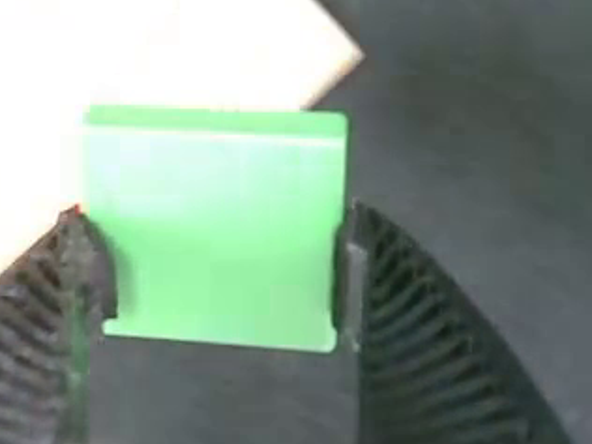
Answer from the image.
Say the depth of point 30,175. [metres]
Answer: 0.196
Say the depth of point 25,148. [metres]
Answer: 0.193
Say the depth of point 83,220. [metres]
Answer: 0.126
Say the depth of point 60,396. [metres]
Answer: 0.093
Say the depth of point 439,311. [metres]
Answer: 0.107
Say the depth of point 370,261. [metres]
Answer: 0.117
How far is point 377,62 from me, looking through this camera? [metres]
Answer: 0.192
